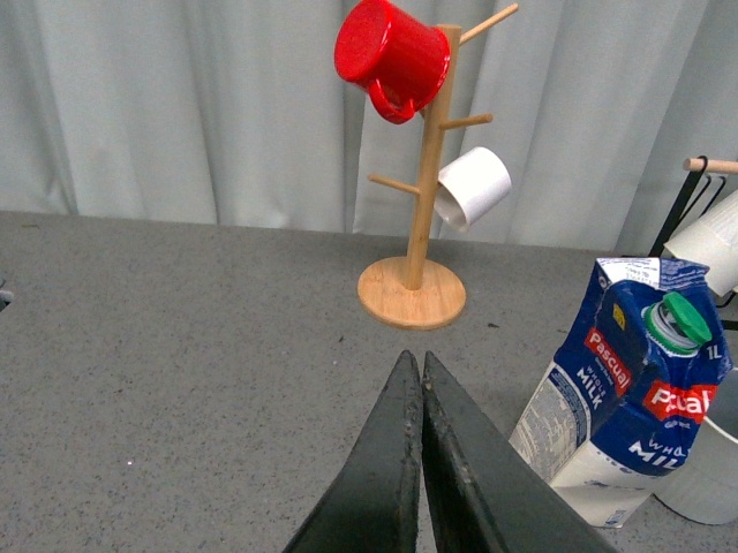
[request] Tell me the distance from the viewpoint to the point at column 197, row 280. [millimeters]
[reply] About 558 mm.
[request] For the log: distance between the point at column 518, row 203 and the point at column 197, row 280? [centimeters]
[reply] About 44.1 cm.
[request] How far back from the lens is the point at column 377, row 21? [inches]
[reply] About 13.6 in.
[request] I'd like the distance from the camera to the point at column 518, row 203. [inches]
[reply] About 25.5 in.
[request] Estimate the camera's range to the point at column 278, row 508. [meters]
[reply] About 0.339 m.
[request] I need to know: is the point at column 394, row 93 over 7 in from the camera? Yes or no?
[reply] Yes.
